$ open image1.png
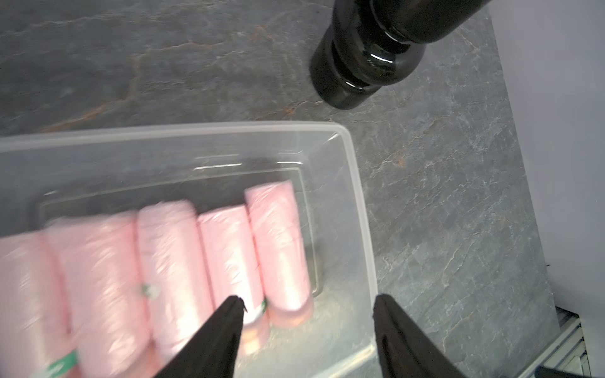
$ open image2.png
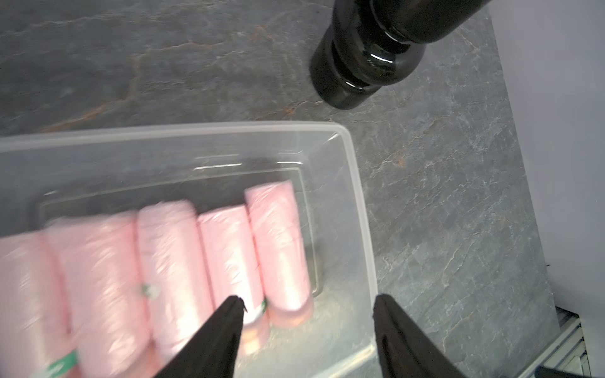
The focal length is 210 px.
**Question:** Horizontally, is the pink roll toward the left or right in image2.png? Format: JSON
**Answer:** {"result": "left"}

